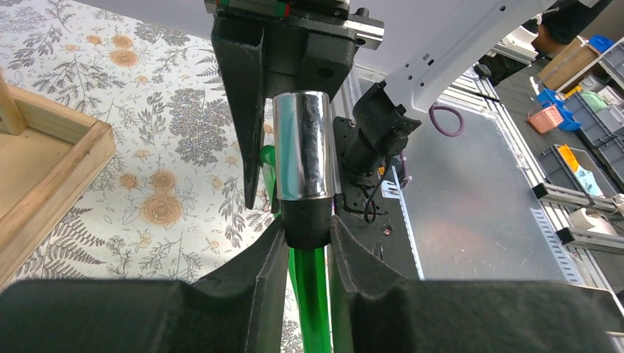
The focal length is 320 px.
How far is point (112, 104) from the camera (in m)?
0.441
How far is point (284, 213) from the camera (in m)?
0.116
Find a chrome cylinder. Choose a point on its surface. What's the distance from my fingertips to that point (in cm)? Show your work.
Where the fingertips would meet: pixel (308, 219), depth ≈ 14.9 cm
Chrome cylinder: pixel (302, 113), depth ≈ 10.5 cm
Forward = object depth - fingertip depth = 10.5 - 14.9 = -4.4 cm
Right of the fingertips ≈ -0.2 cm
Down from the fingertips ≈ -4.1 cm
Total distance = sqrt(forward^2 + right^2 + down^2) = sqrt((-4.4)^2 + (-0.2)^2 + (-4.1)^2) = 6.0 cm
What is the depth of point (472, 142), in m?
0.740
